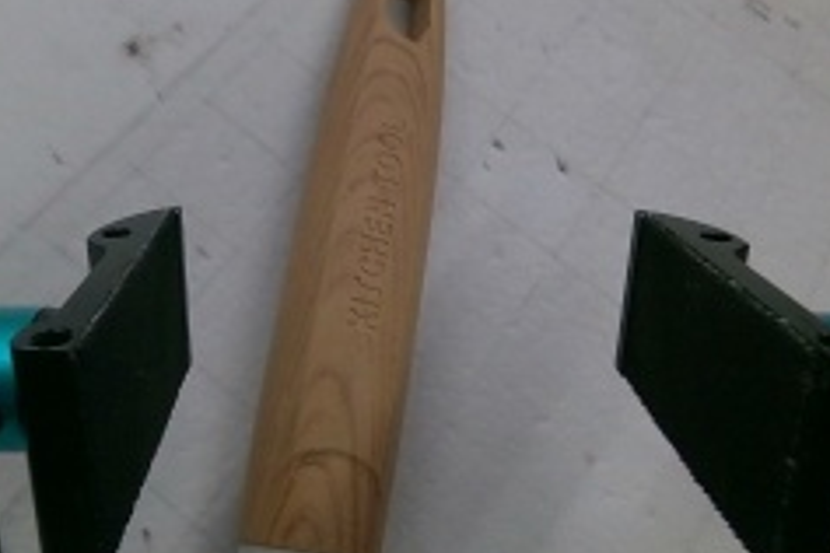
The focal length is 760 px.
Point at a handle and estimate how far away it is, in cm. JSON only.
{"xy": [320, 481], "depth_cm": 10.7}
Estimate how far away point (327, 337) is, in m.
0.12
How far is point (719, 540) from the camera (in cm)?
13.6
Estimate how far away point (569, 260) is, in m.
0.15
